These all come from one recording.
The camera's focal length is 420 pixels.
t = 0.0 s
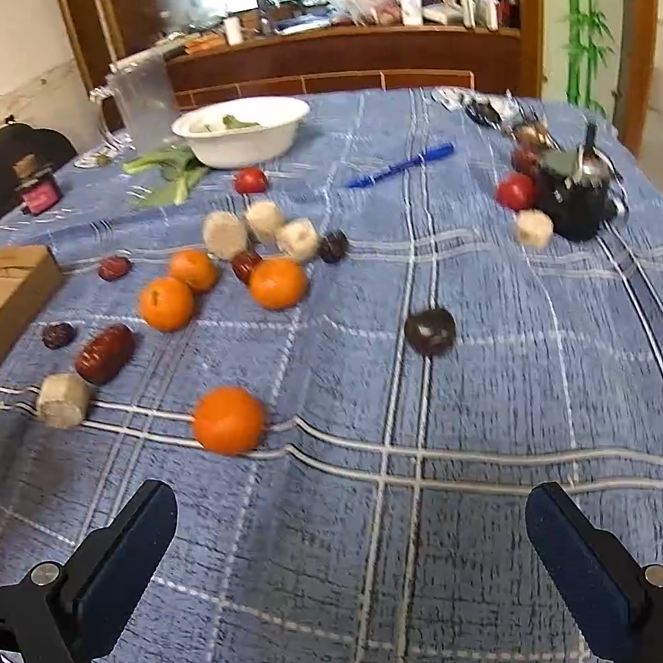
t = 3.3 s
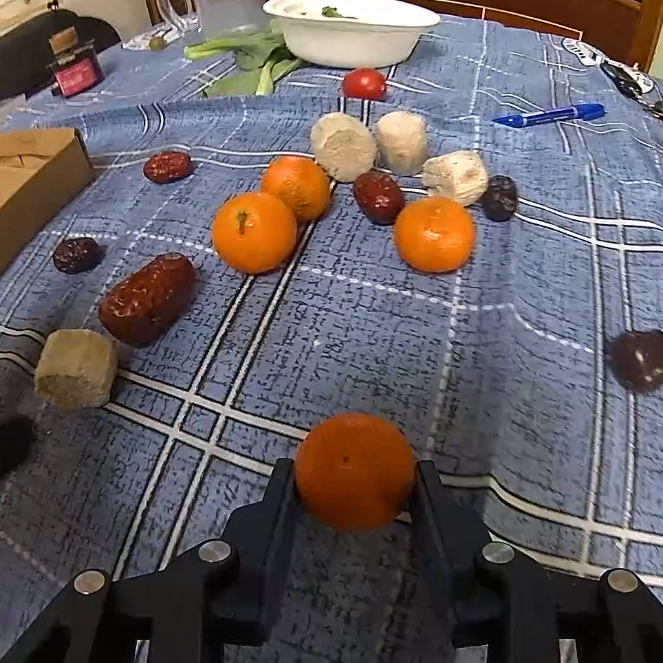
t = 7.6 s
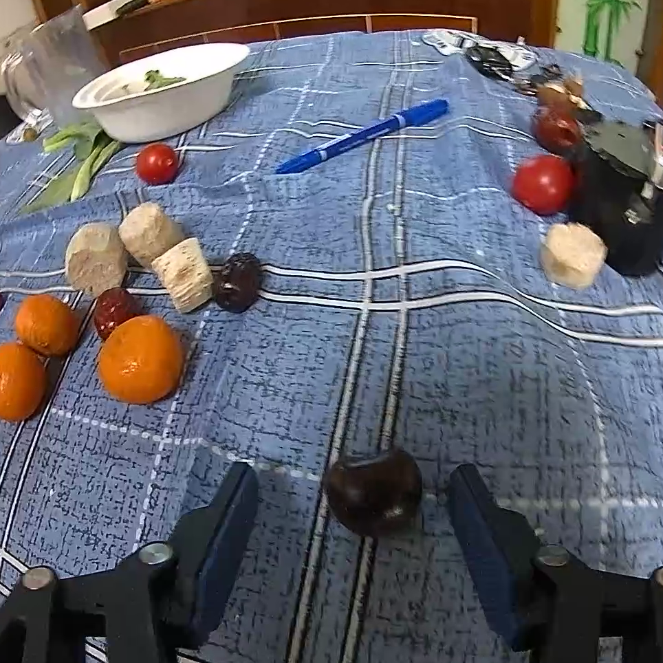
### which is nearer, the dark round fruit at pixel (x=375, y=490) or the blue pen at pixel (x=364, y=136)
the dark round fruit

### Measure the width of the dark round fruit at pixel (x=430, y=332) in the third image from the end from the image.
27 mm

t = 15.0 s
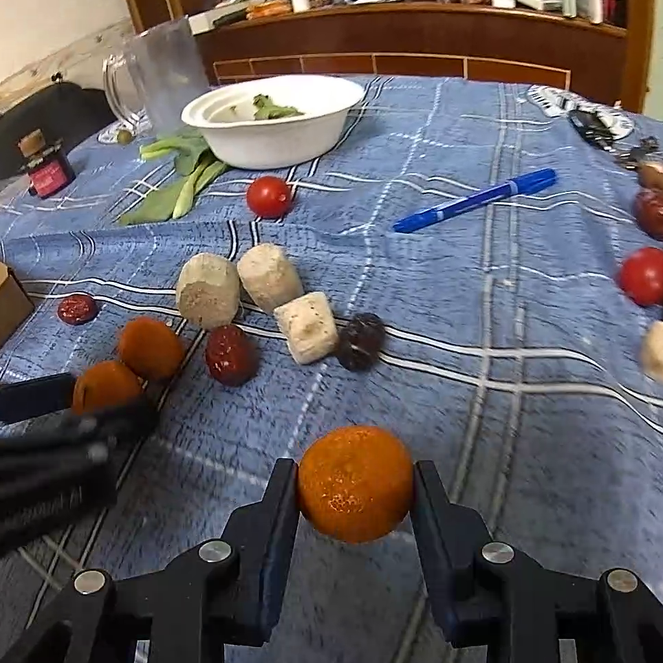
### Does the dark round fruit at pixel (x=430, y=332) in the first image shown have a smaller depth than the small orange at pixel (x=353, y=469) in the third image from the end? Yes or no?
no

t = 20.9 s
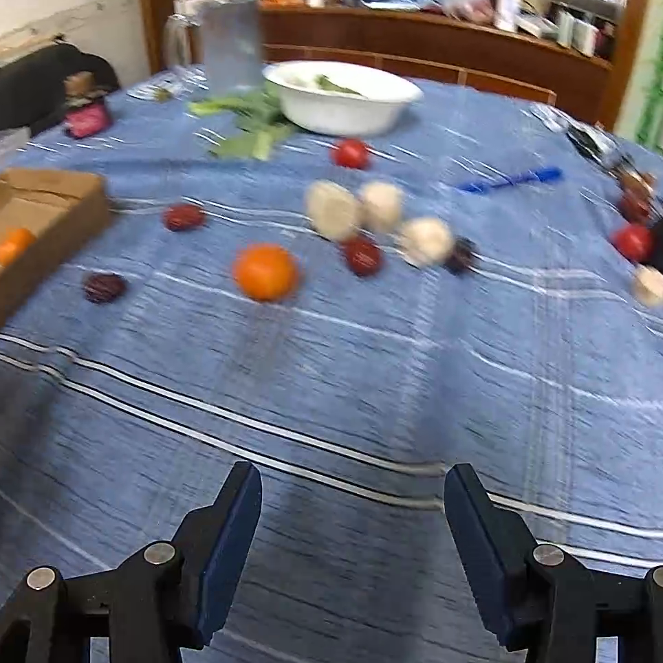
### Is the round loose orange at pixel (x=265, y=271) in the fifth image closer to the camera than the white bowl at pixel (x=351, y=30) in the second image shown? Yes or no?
yes

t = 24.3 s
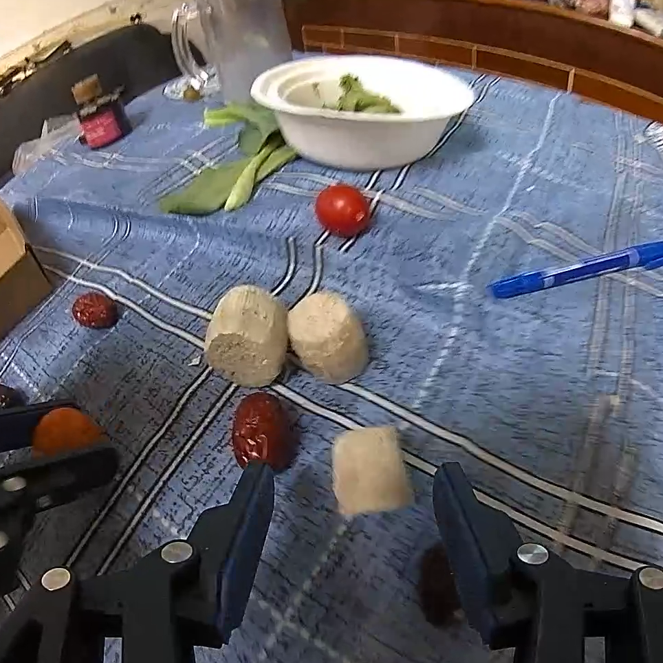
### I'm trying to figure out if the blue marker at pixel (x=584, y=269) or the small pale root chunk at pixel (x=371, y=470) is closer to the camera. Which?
the small pale root chunk

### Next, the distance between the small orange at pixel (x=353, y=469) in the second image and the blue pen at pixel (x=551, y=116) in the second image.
295 mm

